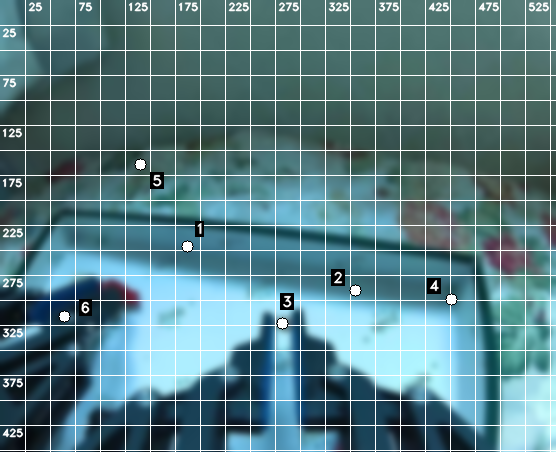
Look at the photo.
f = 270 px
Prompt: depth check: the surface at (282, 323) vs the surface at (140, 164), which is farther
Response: The surface at (140, 164)

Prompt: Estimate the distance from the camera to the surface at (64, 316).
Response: Roughly 9.4 cm

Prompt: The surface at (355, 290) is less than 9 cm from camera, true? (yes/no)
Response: No

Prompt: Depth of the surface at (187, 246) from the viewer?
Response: Roughly 17.4 cm

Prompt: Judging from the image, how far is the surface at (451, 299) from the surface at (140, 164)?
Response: Roughly 36.1 cm

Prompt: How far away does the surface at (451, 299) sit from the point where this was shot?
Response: Roughly 14.1 cm

